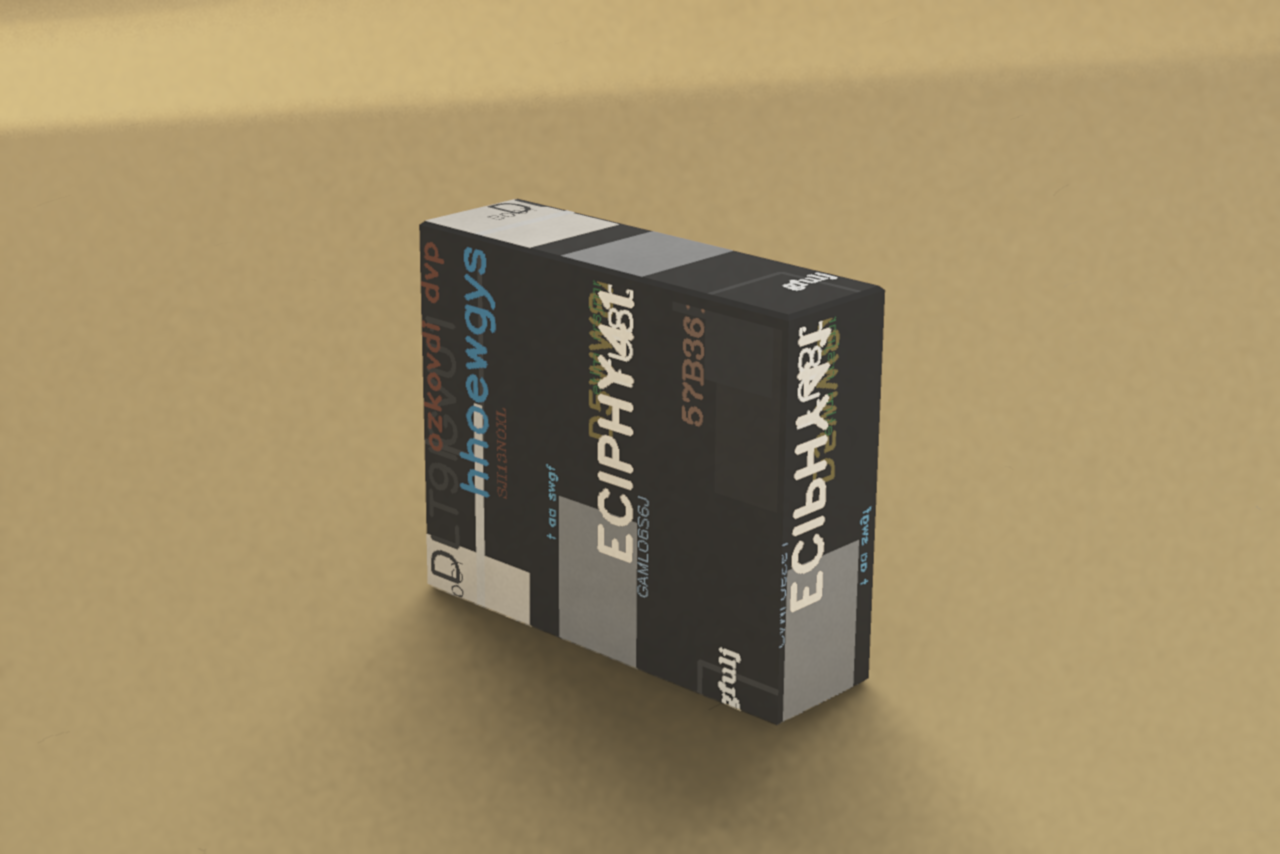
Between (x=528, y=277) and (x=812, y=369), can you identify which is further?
(x=528, y=277)

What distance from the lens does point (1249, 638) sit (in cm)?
46.0

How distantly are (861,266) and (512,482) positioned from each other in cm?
27.8

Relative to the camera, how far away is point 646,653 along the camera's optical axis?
0.441 meters

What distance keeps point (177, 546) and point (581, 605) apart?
100 mm

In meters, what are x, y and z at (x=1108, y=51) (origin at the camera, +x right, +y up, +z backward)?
(0.205, 0.164, -1.049)

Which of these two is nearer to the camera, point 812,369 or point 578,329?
point 812,369

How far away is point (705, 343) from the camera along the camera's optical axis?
1.350 ft

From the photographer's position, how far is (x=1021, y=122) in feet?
2.976

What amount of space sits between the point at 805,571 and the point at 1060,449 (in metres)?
0.161

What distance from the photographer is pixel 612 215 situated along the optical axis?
767 millimetres

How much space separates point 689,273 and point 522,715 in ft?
0.275

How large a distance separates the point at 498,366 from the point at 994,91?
0.554 meters

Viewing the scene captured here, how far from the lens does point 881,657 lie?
450 millimetres

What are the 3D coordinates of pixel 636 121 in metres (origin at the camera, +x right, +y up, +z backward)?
(-0.001, 0.115, -0.904)

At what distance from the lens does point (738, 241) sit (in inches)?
29.05

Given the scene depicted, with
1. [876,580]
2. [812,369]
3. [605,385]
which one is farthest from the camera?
[876,580]

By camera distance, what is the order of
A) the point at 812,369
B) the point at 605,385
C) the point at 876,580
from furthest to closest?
the point at 876,580, the point at 605,385, the point at 812,369

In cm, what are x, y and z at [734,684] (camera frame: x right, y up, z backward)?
(1.7, -4.6, -42.7)

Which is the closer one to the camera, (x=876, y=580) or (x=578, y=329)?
(x=578, y=329)

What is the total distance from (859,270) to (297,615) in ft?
0.940

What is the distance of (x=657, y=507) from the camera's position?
42.9 cm

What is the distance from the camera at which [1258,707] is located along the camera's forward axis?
431mm
